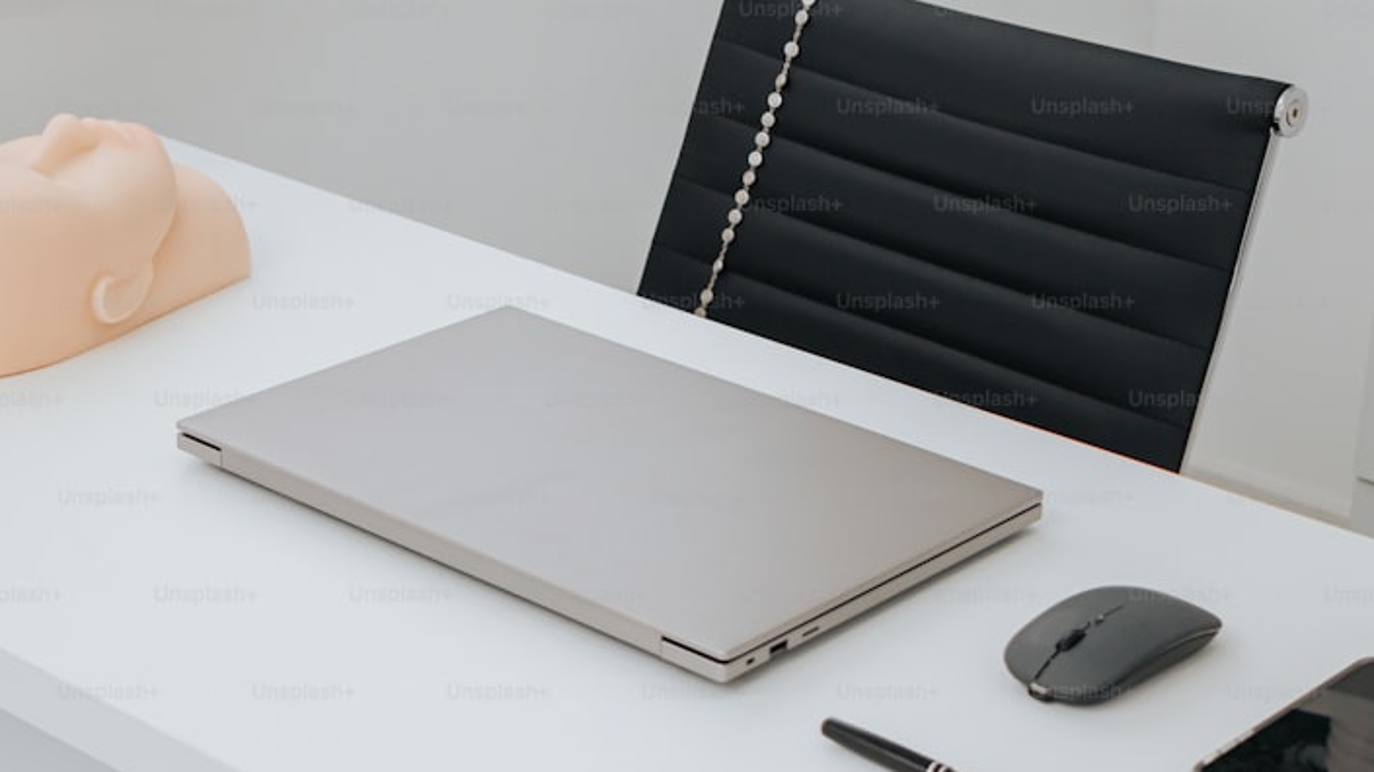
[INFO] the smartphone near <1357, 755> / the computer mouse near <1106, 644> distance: 0.4 feet
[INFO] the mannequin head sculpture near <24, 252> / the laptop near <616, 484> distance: 1.1 feet
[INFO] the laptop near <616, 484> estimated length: 1.3 feet
